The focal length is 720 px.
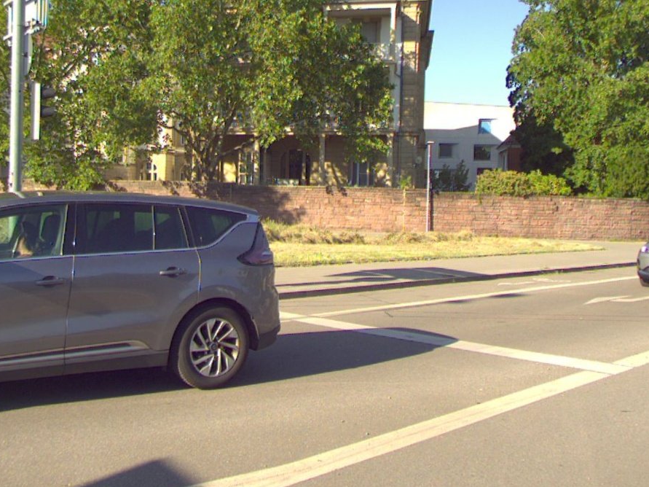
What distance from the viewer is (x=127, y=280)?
18.8 ft

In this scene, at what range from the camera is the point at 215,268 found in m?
6.19

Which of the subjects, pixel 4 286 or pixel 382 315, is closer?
pixel 4 286

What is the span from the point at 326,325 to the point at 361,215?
28.8m

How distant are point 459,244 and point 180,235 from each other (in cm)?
2144

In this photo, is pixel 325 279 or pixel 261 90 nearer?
pixel 325 279

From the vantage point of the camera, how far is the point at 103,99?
4104 cm

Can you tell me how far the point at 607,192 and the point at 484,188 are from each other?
13.6m

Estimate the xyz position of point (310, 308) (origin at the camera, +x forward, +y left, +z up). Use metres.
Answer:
(11.28, 0.24, -0.97)

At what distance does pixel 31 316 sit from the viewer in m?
5.27

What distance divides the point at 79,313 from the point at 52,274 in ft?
1.20

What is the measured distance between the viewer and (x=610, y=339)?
31.2 ft

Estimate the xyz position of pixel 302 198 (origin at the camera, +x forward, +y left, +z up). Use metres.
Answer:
(38.70, 1.23, 2.30)

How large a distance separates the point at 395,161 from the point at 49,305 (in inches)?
1828

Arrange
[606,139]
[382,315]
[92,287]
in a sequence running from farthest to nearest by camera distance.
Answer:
[606,139] → [382,315] → [92,287]

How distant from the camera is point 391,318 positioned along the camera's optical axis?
10.7 meters

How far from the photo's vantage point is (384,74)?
40971mm

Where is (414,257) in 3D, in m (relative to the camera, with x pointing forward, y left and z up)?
(20.81, -2.41, -0.36)

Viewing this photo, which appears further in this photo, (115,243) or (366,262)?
(366,262)

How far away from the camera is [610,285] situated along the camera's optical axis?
54.0ft

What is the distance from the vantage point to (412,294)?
13.8 meters

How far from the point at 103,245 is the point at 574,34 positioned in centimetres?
4918

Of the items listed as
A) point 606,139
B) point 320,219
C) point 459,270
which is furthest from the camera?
point 606,139
